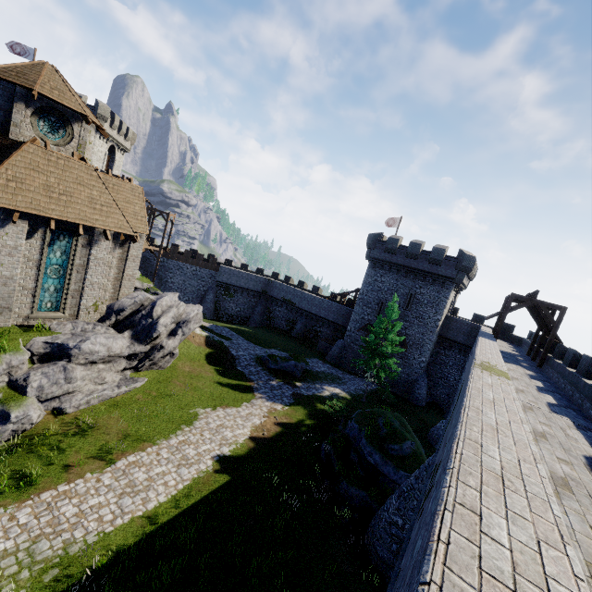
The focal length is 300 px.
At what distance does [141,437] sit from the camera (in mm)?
15789

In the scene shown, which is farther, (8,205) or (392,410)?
(392,410)

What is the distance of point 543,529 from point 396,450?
16570 millimetres

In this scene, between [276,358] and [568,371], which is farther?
[276,358]

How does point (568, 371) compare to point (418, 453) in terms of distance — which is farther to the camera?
point (418, 453)

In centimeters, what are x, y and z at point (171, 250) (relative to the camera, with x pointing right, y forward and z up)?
(-1928, 4588, 710)

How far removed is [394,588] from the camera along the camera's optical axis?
153 inches

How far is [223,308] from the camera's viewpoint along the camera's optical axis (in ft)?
161

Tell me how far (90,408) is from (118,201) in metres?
13.5

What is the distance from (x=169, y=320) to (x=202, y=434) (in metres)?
7.45

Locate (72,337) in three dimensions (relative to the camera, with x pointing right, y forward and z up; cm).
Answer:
(-1201, 1591, -221)

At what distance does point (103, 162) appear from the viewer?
41.6 metres

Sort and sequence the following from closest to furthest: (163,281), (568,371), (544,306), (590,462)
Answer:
(590,462) → (568,371) → (544,306) → (163,281)

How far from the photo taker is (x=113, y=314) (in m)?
18.8

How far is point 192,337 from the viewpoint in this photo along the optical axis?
89.4 ft

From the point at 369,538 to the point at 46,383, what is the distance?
54.2ft

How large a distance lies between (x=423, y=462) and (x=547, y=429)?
37.1 feet

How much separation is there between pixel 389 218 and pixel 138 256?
109ft

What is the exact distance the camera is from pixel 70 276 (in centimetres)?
1652

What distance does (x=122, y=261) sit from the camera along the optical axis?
70.6ft

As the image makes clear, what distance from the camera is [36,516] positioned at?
1073cm

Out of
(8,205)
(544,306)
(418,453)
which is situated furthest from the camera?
(544,306)

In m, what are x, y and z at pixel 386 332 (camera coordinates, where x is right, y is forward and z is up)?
(8.74, 28.67, -3.54)
